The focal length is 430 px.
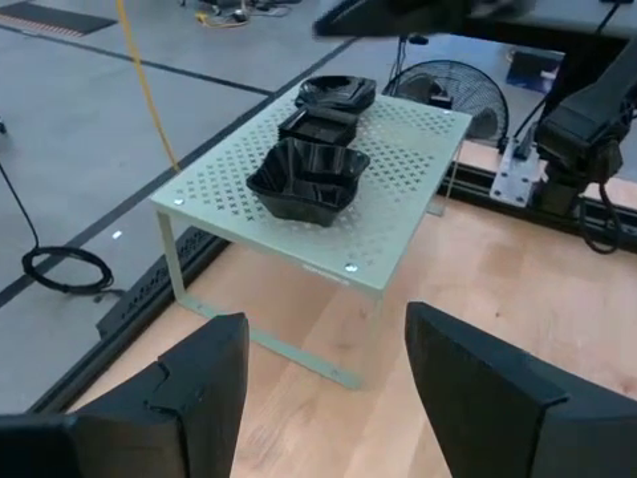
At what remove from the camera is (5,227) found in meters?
1.801

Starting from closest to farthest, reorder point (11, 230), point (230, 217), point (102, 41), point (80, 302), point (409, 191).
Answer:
point (230, 217) → point (409, 191) → point (80, 302) → point (11, 230) → point (102, 41)

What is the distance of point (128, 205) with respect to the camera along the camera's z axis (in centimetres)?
194.4

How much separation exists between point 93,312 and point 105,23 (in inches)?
136.24

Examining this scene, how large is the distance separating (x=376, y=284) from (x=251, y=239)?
0.109 m

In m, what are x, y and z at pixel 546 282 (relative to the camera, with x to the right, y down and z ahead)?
(0.277, 0.053, 0.546)

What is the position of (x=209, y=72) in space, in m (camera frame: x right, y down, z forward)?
(-0.810, -1.226, 3.109)

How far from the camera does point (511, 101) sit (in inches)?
113.41

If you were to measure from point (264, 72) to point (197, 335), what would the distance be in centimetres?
331.3

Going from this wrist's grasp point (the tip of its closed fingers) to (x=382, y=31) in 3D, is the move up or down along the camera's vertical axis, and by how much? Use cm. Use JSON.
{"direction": "up", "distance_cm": 16.4}

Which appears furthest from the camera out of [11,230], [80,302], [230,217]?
[11,230]

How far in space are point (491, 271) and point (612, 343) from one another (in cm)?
14.2

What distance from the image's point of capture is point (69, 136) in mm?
2384

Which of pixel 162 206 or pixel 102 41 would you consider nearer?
pixel 162 206

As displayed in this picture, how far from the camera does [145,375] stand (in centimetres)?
6.8

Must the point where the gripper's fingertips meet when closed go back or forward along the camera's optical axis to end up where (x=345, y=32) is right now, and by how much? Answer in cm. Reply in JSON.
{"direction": "forward", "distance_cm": 18.9}

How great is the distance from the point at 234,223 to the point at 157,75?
10.263 ft

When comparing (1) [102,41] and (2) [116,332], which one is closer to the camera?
(2) [116,332]

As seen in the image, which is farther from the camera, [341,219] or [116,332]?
[116,332]

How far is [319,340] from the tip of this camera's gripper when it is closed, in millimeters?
368

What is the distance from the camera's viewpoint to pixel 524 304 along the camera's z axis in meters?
0.518

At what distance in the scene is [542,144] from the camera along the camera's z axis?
0.584m

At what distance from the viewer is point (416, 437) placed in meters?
0.395

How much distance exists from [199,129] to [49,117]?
3.236 feet

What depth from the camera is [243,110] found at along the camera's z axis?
8.768 feet

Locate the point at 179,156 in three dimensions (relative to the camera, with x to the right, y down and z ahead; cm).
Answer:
(-75.2, -44.8, 227.2)

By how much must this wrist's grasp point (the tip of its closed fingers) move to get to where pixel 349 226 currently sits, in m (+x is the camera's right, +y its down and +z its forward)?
(0.025, -0.031, 0.264)
